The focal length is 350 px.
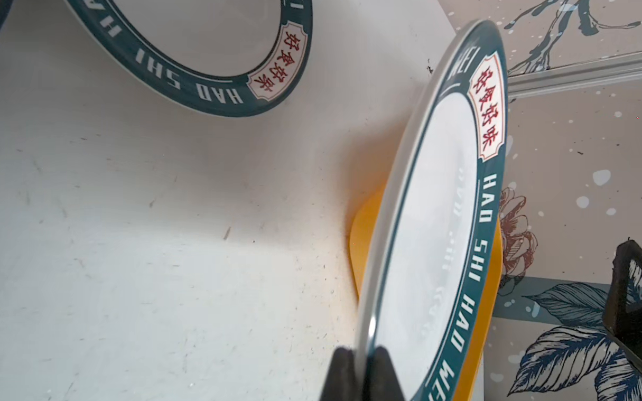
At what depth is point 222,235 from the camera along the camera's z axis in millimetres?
235

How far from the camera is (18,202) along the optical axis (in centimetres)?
15.9

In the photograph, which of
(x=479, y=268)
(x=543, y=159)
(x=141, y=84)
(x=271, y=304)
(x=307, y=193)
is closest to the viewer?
(x=141, y=84)

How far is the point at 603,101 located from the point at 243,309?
0.851m

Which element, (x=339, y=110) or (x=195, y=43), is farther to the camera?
(x=339, y=110)

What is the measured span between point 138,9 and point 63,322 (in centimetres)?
14.3

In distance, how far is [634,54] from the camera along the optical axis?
65.6 centimetres

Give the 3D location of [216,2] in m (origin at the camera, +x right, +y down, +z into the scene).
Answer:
(-0.066, -0.119, 0.224)

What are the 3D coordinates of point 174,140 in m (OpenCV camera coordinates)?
(-0.082, -0.033, 0.210)

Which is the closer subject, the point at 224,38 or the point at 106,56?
the point at 106,56

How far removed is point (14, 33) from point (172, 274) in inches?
4.91

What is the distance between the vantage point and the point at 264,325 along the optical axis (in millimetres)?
264

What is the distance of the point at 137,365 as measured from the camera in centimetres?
19.7

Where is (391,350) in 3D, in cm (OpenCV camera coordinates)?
(2.9, 5.4, 14.4)

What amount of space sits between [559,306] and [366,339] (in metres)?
0.804

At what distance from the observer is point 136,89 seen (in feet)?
0.633

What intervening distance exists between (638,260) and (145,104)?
1.281 feet

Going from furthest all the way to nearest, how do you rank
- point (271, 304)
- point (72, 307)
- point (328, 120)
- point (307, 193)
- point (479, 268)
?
1. point (328, 120)
2. point (307, 193)
3. point (271, 304)
4. point (479, 268)
5. point (72, 307)

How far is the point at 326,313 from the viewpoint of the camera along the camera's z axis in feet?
1.048

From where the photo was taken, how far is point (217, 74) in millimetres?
223

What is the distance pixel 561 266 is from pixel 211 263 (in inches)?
29.56

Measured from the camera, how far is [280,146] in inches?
10.90

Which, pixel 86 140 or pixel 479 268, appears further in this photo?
pixel 479 268
